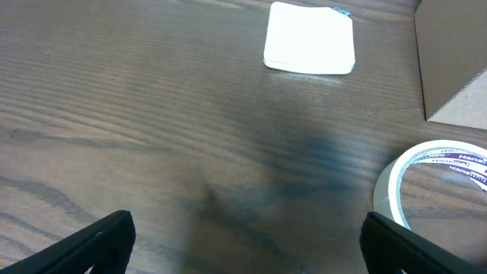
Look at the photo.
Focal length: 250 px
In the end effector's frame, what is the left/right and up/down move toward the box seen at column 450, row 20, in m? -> right: 0.16 metres, up: 0.07 metres
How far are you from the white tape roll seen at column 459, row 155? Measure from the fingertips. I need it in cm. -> 16 centimetres
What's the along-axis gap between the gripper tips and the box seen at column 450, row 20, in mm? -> 144 millimetres
